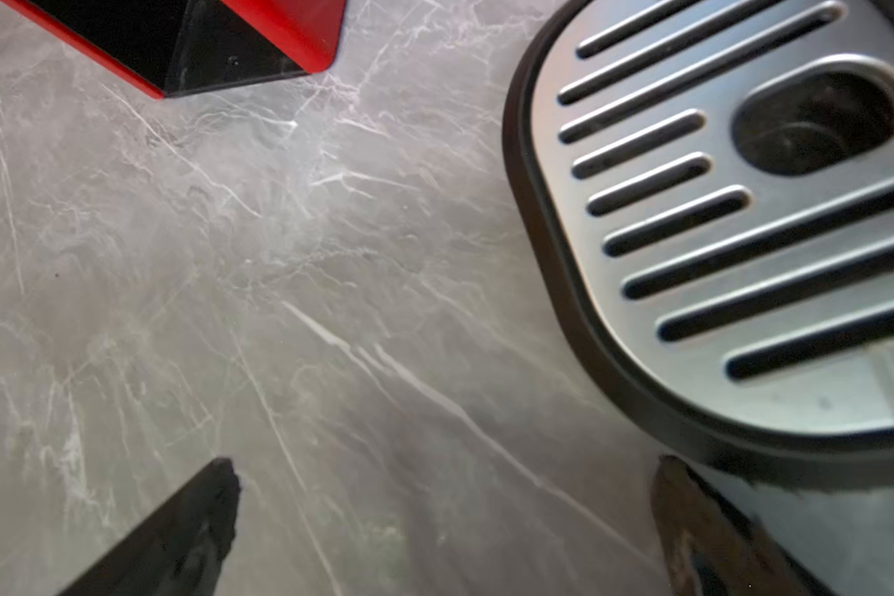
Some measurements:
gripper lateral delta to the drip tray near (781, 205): 6.1 cm to the right
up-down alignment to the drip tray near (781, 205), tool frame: 5.7 cm up
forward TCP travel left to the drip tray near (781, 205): 1.1 cm
